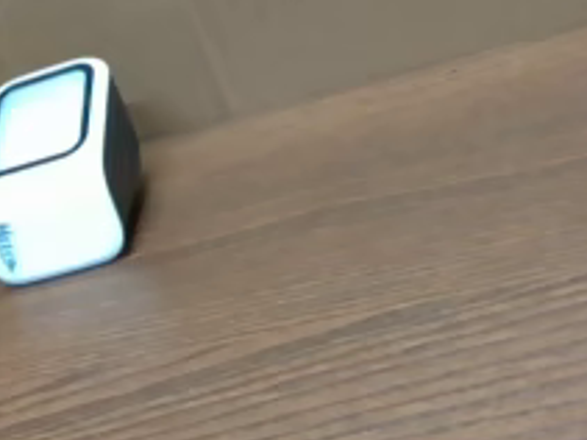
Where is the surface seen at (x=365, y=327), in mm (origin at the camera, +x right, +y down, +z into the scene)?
(32, 47, 409)

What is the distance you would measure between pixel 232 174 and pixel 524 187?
0.199m

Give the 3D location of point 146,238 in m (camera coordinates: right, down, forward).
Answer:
(-0.089, 0.010, 0.547)

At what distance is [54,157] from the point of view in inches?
20.66

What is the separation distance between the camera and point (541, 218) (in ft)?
1.424

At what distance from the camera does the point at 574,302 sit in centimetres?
37.9

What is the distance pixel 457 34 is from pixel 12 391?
0.361 m

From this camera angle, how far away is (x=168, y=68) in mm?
646

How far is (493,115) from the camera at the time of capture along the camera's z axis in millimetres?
533

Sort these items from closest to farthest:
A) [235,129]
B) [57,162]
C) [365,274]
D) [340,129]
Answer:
1. [365,274]
2. [57,162]
3. [340,129]
4. [235,129]

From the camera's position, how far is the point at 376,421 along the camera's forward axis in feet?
1.180

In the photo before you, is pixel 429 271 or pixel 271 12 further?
pixel 271 12

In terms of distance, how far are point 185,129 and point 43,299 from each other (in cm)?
19.4

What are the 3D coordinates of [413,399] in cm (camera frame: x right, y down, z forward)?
(4.7, 7.0, 36.3)

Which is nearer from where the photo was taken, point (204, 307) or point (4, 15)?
point (204, 307)

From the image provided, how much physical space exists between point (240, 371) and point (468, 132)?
205 mm

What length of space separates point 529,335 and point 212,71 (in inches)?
13.70

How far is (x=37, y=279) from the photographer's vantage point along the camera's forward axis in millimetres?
540

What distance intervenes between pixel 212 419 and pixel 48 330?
0.144m

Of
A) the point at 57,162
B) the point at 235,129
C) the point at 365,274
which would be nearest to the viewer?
the point at 365,274

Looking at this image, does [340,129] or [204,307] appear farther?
[340,129]

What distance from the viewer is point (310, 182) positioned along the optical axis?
53.7 centimetres

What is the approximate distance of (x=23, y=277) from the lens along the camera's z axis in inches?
21.22
